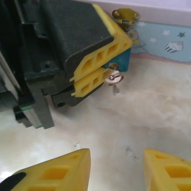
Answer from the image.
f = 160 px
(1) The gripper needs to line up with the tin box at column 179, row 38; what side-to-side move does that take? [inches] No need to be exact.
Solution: right by 2 in
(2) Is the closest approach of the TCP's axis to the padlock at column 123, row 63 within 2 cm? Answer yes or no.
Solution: no
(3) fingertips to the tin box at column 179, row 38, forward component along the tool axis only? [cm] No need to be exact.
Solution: approximately 8 cm
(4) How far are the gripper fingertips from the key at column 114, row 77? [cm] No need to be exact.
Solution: approximately 6 cm
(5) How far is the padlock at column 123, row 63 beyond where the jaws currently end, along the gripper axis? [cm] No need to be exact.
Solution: approximately 5 cm
